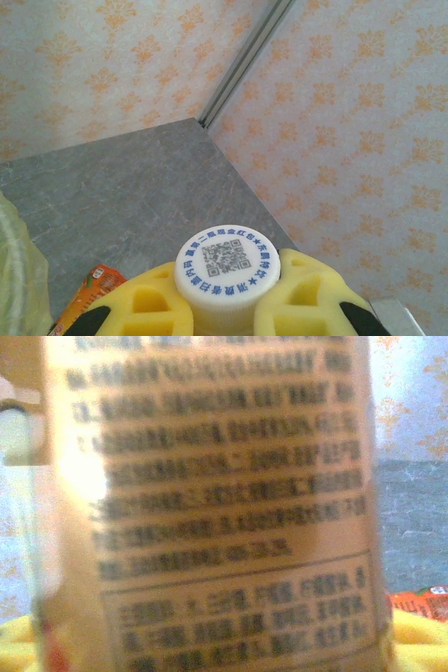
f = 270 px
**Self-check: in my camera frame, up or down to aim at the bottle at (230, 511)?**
The answer is up.

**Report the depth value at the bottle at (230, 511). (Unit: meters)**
Depth: 0.049m.

